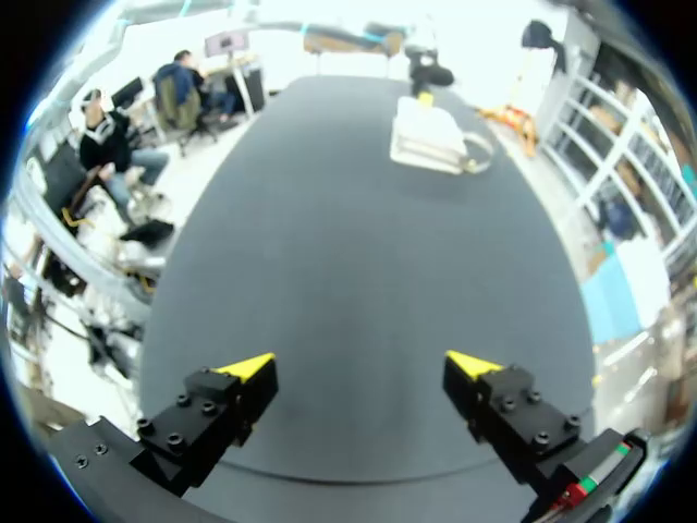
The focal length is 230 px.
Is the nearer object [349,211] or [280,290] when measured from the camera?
[280,290]

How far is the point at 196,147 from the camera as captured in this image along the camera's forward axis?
1731mm

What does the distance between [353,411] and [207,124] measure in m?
2.77

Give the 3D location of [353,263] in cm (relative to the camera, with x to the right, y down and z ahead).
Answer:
(-0.7, -1.0, 27.4)

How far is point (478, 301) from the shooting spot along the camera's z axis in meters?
0.26

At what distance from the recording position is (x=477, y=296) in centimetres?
26.4

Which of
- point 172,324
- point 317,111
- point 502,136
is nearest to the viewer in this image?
point 172,324

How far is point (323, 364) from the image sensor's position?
8.48 inches

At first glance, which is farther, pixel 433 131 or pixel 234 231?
pixel 433 131

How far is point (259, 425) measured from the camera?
6.98 inches

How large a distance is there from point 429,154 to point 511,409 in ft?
1.33

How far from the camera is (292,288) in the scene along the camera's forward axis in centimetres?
25.2

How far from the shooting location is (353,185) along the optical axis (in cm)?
34.0

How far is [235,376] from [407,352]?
18.6cm

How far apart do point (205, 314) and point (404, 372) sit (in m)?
0.23

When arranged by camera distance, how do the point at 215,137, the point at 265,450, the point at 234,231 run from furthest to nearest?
the point at 215,137 > the point at 234,231 > the point at 265,450

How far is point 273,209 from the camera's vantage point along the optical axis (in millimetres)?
307

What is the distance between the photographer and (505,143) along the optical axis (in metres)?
2.14

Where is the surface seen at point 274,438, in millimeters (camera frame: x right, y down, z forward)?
(-82, 163, 173)

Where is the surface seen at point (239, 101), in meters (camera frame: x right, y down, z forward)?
(-1.425, -2.006, 1.922)

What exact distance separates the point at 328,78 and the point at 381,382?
99.3 cm

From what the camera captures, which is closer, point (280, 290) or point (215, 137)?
point (280, 290)

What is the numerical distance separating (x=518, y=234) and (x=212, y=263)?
0.47 meters
